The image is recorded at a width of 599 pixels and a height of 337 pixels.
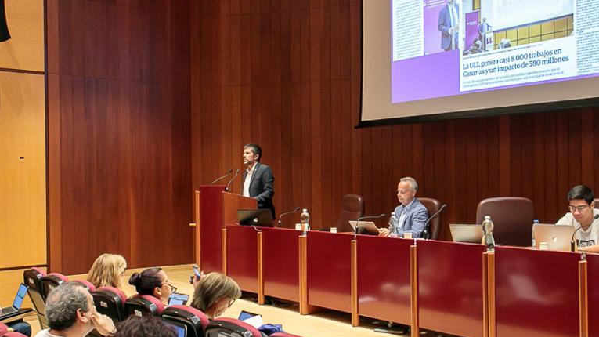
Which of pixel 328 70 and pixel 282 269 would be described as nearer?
pixel 282 269

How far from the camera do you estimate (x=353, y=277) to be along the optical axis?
4347 millimetres

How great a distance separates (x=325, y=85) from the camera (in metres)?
7.39

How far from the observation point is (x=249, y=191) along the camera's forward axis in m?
5.81

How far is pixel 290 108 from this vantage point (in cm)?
764

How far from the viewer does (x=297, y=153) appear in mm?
7590

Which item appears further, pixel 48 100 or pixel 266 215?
pixel 48 100

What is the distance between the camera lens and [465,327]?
11.8ft

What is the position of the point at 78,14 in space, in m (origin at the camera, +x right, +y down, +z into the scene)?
(-2.41, -1.68, 7.34)

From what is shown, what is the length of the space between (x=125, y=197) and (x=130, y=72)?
1.45m

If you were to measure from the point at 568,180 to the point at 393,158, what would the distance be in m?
2.03

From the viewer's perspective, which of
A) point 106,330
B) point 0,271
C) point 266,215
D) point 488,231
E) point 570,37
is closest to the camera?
point 106,330

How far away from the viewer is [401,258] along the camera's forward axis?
403cm

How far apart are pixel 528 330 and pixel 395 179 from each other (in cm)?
364

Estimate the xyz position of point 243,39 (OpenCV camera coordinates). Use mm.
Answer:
(-677, -1570, 7963)

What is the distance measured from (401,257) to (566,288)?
1171mm

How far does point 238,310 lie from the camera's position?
16.8 feet

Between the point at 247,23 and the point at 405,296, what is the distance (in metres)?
4.91

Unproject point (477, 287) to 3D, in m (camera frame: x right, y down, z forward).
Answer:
(1.01, 0.67, 3.53)

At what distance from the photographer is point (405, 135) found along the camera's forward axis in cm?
672

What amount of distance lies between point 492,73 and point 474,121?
92 cm

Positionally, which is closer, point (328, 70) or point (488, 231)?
point (488, 231)

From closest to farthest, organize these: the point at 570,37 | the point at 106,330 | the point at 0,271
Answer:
the point at 106,330, the point at 570,37, the point at 0,271
